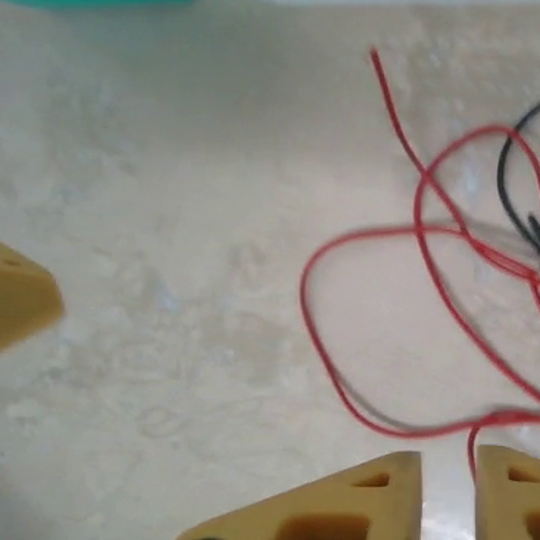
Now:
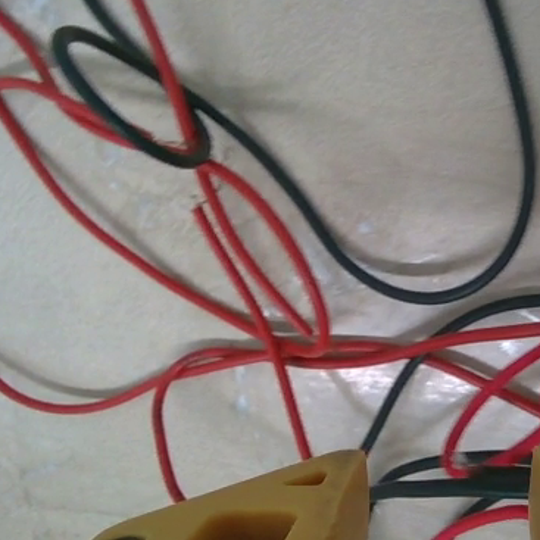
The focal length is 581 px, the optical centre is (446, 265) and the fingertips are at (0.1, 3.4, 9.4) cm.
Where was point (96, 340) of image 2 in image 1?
[425, 391]
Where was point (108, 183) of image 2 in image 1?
[473, 295]
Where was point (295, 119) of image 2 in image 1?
out of view
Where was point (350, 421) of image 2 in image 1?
out of view
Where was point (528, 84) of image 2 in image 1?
out of view
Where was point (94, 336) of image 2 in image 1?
[425, 388]
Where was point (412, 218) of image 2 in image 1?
out of view
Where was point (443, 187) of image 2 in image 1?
out of view
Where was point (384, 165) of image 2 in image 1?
out of view
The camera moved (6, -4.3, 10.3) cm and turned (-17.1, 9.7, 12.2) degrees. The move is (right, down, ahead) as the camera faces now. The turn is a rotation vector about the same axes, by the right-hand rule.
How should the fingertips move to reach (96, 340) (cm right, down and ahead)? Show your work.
Same point in image 1: (425, 391)
Lens distortion: small
With the camera's turn undone = (425, 391) rotated by (17.1, -9.7, -12.2) degrees = (335, 229)
Parallax in x = 335 - 96 = 239 px
Pixels from centre = 335 - 446 = -111 px
Depth = (focal length × move right - pixels from centre × move ahead) / parallax = (581 × 6 - (-111) × 10.3) / 239 = (3486 - (-1143.3)) / 239 = 4629.3 / 239 = 19.4 cm
Right of the camera = (x - centre x) × depth / focal length = (96 - 446) × 19.4 / 581 = -11.7 cm
Down from the camera = (y - centre y) × depth / focal length = (340 - 265) × 19.4 / 581 = 2.5 cm
From the fingertips = (right, down, depth) - fingertips = (-11.7, 2.5, 19.4) - (0.1, 3.4, 9.4) = (-11.8, -0.9, 10.0) cm
Would closing now pinch that exact spot? no
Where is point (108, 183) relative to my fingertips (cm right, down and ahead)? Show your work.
Same point in image 1: (473, 295)
Lens distortion: small
With the camera's turn undone = (473, 295) rotated by (17.1, -9.7, -12.2) degrees = (360, 123)
Parallax in x = 360 - 108 = 252 px
Pixels from centre = 360 - 446 = -86 px
Depth = (focal length × move right - pixels from centre × move ahead) / parallax = (581 × 6 - (-86) × 10.3) / 252 = (3486 - (-885.8)) / 252 = 4371.8 / 252 = 17.3 cm
Right of the camera = (x - centre x) × depth / focal length = (108 - 446) × 17.3 / 581 = -10.1 cm
Down from the camera = (y - centre y) × depth / focal length = (183 - 265) × 17.3 / 581 = -2.4 cm
From the fingertips = (right, down, depth) - fingertips = (-10.1, -2.4, 17.3) - (0.1, 3.4, 9.4) = (-10.2, -5.8, 7.9) cm
Would closing now pinch that exact spot? no
